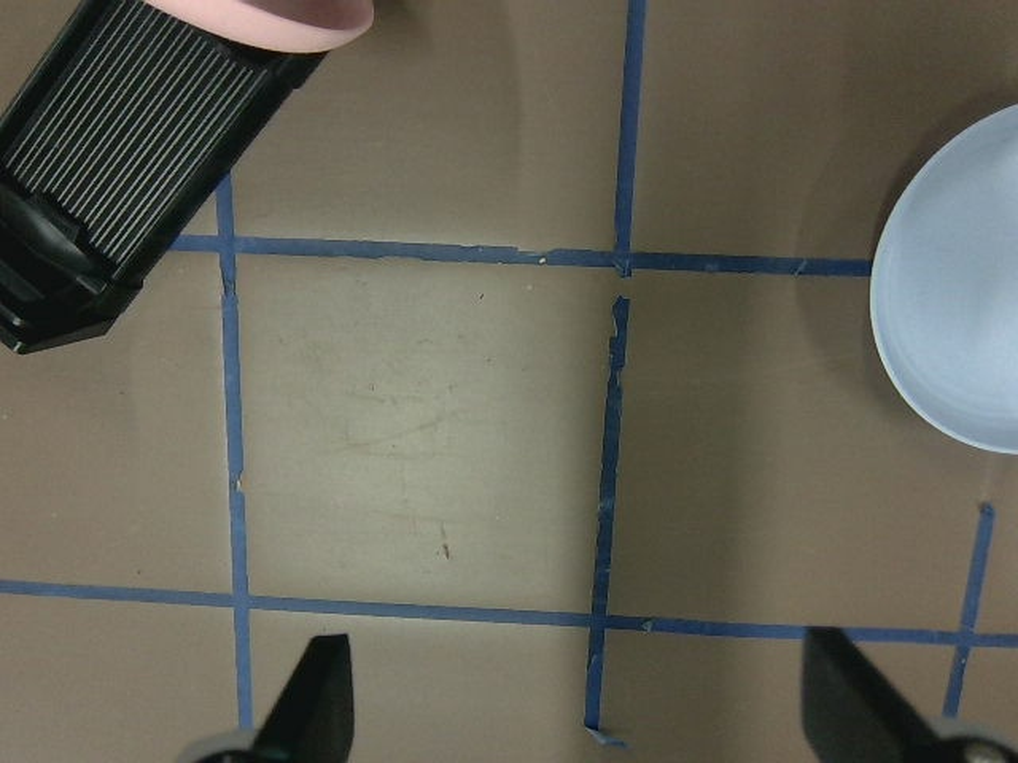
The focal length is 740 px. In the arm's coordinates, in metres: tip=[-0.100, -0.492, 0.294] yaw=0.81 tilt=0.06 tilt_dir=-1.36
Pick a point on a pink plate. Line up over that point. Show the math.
Pink plate: pixel (274, 24)
Going straight down, the gripper lands at: (553, 396)
Error right in the image: about -0.111 m
Error up in the image: about 0.180 m
Image right, in the arm's axes = (cos(yaw), sin(yaw)) = (cos(0.81), sin(0.81)) = (0.689, 0.724)
Image up, in the arm's axes = (-sin(yaw), cos(yaw)) = (-0.724, 0.689)
Move = error right * image right + error up * image up = -0.111 * (0.689, 0.724) + 0.180 * (-0.724, 0.689) = (-0.207, 0.044) m
New position = tip + move = (-0.100, -0.492) + (-0.207, 0.044) = (-0.307, -0.448) m
Distance to move = sqrt((-0.207)^2 + 0.044^2) = 0.212 m
Lined up already (within 0.02 m)? 0.212 >= 0.02, so no
